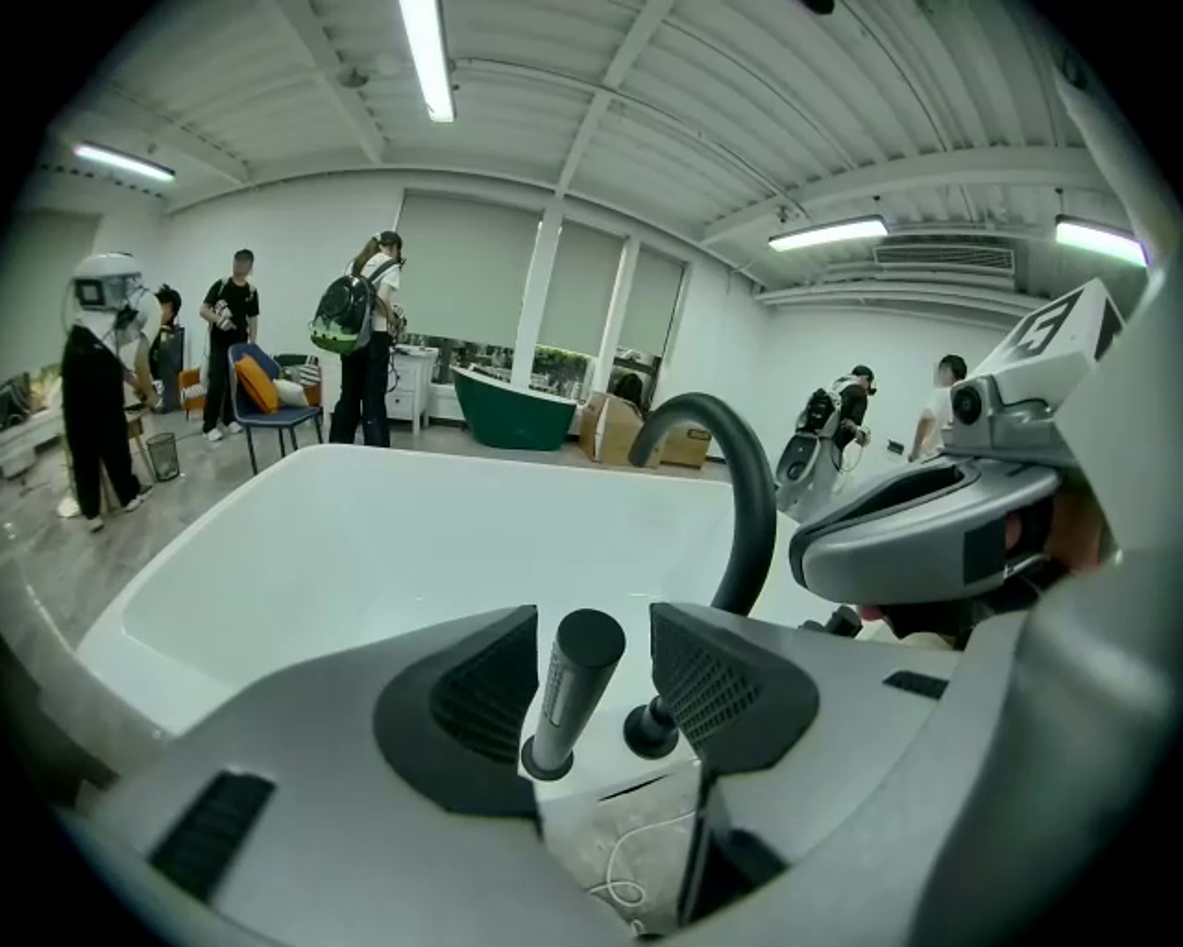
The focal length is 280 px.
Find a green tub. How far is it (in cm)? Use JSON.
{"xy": [514, 418], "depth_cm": 235.7}
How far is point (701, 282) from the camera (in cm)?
300.2
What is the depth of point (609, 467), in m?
2.73
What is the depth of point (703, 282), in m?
3.00
